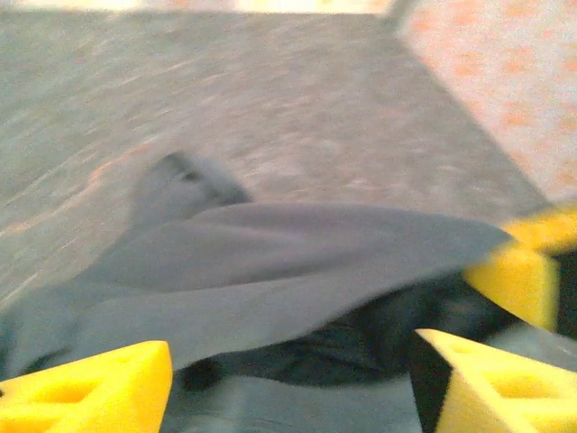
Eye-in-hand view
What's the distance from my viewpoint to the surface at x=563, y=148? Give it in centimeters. 61.2 centimetres
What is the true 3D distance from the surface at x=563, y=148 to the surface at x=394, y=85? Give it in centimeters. 31.4 centimetres
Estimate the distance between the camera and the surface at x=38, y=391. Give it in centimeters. 6.8 centimetres
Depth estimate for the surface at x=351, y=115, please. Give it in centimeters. 54.1 centimetres
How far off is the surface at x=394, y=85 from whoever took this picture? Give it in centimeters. 63.2 centimetres
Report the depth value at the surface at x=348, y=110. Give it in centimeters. 54.7 centimetres
